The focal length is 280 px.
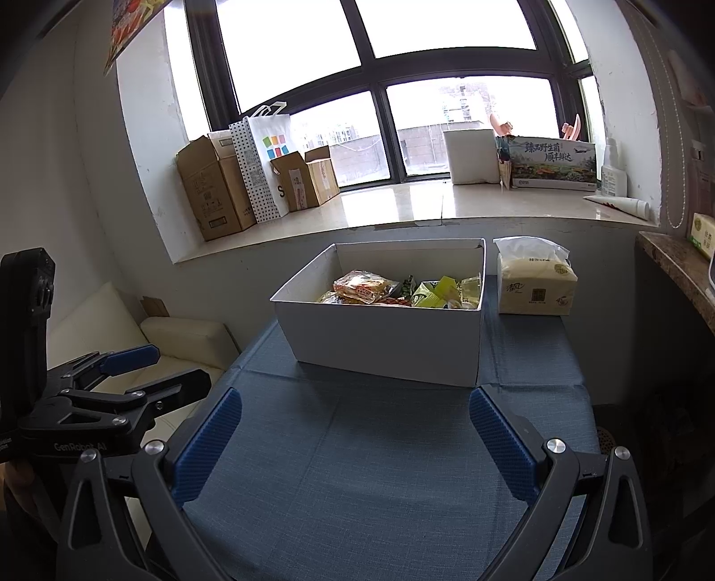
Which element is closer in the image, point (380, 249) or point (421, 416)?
point (421, 416)

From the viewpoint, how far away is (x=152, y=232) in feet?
2.623

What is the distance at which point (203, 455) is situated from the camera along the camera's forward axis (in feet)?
0.240

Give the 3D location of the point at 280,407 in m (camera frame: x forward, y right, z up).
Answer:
(0.369, -0.103, -0.141)

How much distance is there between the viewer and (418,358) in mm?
326

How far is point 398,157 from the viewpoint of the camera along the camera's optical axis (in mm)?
934

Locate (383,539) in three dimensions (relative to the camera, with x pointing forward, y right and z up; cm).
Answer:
(19.1, 2.9, -21.7)

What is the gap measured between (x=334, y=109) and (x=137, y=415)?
1.183 metres

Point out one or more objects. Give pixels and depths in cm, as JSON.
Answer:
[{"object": "box", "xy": [384, 344], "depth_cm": 33.8}, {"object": "tissue pack", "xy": [534, 281], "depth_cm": 35.9}]

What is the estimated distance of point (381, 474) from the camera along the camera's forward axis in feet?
0.833

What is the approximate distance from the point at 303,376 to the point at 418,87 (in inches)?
41.21

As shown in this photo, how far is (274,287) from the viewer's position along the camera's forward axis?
2.437ft

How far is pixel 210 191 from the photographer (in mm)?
836

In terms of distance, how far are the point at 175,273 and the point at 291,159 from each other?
1.953 feet

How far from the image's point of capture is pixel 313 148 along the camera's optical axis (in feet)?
3.362

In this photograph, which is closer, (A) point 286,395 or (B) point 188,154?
(A) point 286,395

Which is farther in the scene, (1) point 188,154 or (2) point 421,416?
(1) point 188,154

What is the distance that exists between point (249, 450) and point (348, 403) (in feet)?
0.490
